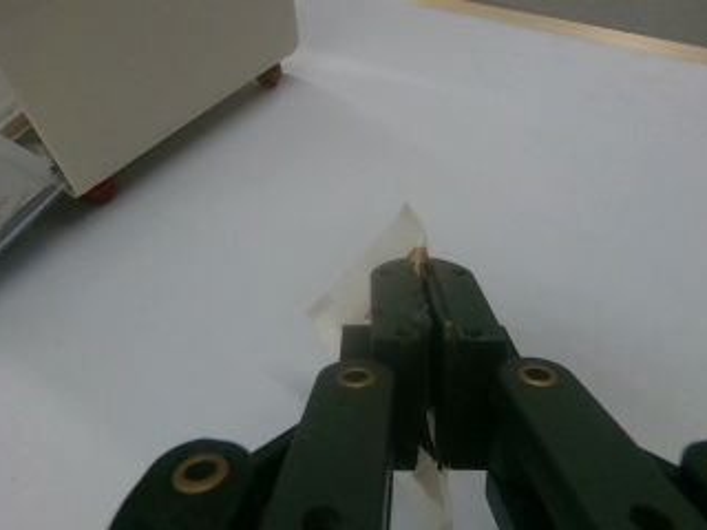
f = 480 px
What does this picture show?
A dark robotic gripper holds a thin, pale, pointed item over a white surface, with a beige boxy object on small reddish feet at the upper left.
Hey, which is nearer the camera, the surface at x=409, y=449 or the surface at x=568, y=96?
the surface at x=409, y=449
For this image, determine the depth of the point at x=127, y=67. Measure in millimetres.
about 202 mm
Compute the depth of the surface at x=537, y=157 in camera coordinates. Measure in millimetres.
about 237 mm
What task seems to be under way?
The gripper seems to be picking up or moving a thin, pale item.
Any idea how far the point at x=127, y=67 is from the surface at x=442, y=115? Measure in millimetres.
about 156 mm
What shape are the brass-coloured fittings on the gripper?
They are ring-shaped.
